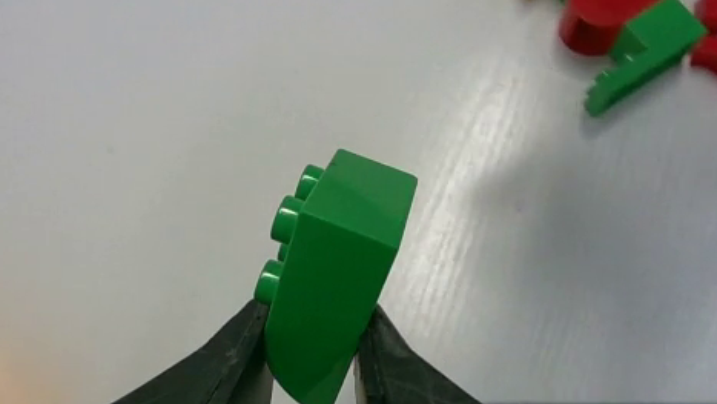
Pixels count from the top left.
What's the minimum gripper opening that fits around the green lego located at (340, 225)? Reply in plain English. About 20mm.
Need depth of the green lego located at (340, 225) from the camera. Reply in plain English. About 110mm.
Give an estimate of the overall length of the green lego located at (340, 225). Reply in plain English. It measures roughly 51mm.
